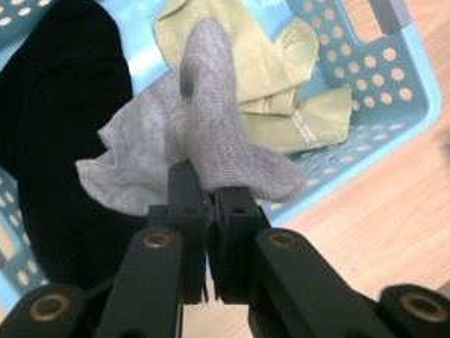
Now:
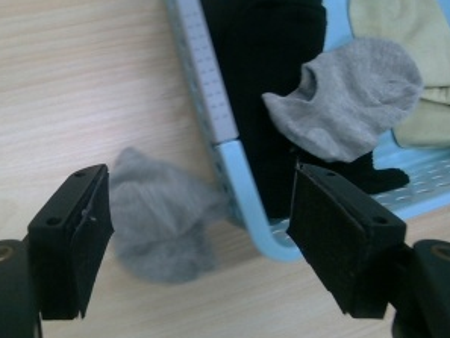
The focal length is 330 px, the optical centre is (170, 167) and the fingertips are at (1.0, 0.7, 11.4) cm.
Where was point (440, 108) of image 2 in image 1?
[267, 118]
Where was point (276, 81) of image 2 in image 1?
[88, 143]
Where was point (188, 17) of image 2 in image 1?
out of view
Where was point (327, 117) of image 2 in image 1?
[143, 170]
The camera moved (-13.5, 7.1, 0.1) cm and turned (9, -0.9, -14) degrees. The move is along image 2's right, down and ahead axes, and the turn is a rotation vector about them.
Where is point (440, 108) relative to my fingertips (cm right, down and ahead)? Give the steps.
In image 1: (267, 118)
Lens distortion: small
Without the rotation = (267, 118) rotated by (-9, 0.9, 14) degrees = (275, 195)
Disparity in x = 275 - 440 = -165 px
Pixels from centre = 275 - 170 = 105 px
Depth = (focal length * move right - pixels from centre * move ahead) / disparity = (330 * (-13.5) - 105 * 0.1) / (-165) = (-4455 - 10.5) / (-165) = -4465.5 / (-165) = 27.1 cm
Right of the camera: about 22.5 cm
Down from the camera: about -4.9 cm
From the fingertips = (right, down, depth) - fingertips = (22.5, -4.9, 27.1) - (1.0, 0.7, 11.4) = (21.5, -5.6, 15.7) cm
If I closed now, would that point be between the fingertips? no
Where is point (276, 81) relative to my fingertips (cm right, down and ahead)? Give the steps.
In image 1: (88, 143)
Lens distortion: small
Without the rotation = (88, 143) rotated by (-9, 0.9, 14) degrees = (96, 176)
Disparity in x = 96 - 276 = -180 px
Pixels from centre = 96 - 170 = -74 px
Depth = (focal length * move right - pixels from centre * move ahead) / disparity = (330 * (-13.5) - (-74) * 0.1) / (-180) = (-4455 - (-7.4)) / (-180) = -4447.6 / (-180) = 24.7 cm
Right of the camera = (x - centre x) * depth / focal length = (276 - 170) * 24.7 / 330 = 7.9 cm
Down from the camera = (y - centre y) * depth / focal length = (81 - 167) * 24.7 / 330 = -6.4 cm
From the fingertips = (right, down, depth) - fingertips = (7.9, -6.4, 24.7) - (1.0, 0.7, 11.4) = (6.9, -7.1, 13.3) cm
If I closed now, would that point be between the fingertips? no
